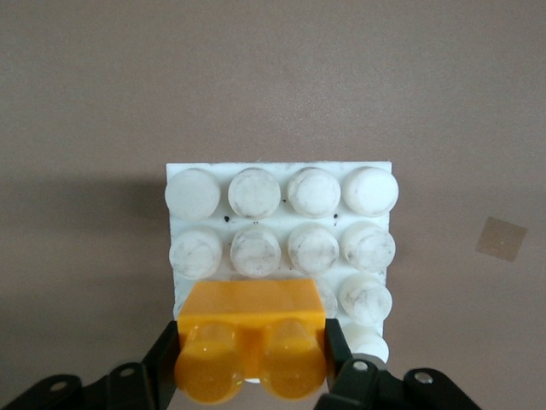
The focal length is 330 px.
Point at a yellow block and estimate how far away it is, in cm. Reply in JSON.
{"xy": [252, 338], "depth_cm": 13.7}
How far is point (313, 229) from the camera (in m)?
0.175
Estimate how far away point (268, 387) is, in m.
0.126
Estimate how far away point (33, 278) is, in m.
0.189
